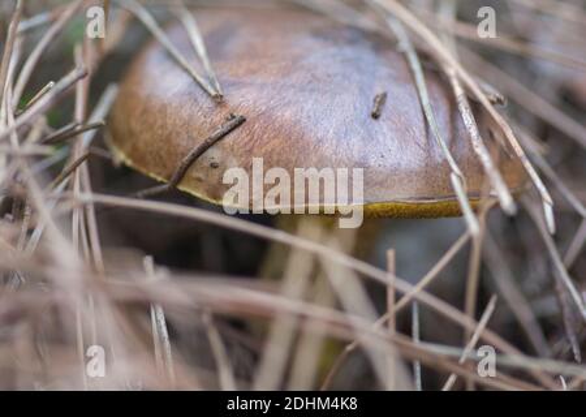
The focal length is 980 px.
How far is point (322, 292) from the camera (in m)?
0.191
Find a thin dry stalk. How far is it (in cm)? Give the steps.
Location: (432, 123)
Endpoints: (367, 0), (477, 232)
Size in the image = √((477 − 367)² + (232 − 0)²) = 257 px
Real size ≈ 4.8 cm
Depth = focal length × real size ÷ size in the image = 980 × 4.8 ÷ 257 = 18.3 cm
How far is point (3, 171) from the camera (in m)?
0.164
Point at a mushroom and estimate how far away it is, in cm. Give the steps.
Location: (301, 114)
Endpoints: (125, 82), (520, 164)
Size in the image = √((520 − 125)² + (164 − 82)²) = 403 px
Real size ≈ 7.1 cm
Depth = focal length × real size ÷ size in the image = 980 × 7.1 ÷ 403 = 17.3 cm
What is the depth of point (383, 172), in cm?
16.3
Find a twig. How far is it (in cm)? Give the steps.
Location: (194, 157)
Endpoints: (136, 197), (242, 116)
Size in the image = √((242 − 136)² + (197 − 116)²) = 133 px
Real size ≈ 2.3 cm
Depth = focal length × real size ÷ size in the image = 980 × 2.3 ÷ 133 = 16.9 cm
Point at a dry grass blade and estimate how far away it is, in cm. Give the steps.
Location: (309, 248)
Endpoints: (55, 197), (555, 385)
Size in the image = √((555 − 55)² + (385 − 197)²) = 534 px
Real size ≈ 8.9 cm
Depth = focal length × real size ÷ size in the image = 980 × 8.9 ÷ 534 = 16.3 cm
